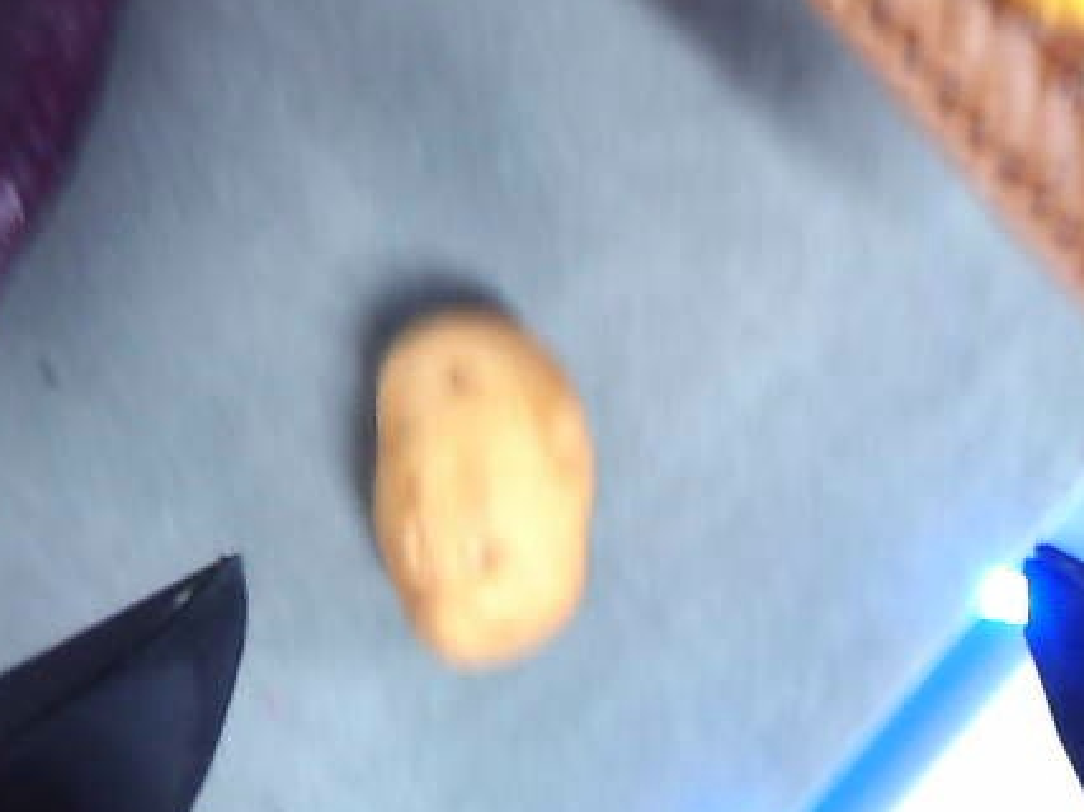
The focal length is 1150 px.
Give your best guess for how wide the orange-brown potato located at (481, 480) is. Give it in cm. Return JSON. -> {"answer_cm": 6}
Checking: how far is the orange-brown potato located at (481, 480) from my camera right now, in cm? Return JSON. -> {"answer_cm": 29}
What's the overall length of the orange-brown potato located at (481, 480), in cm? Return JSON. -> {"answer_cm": 9}
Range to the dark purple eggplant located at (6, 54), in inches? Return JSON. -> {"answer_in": 11}
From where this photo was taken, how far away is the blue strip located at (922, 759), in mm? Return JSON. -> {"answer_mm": 383}
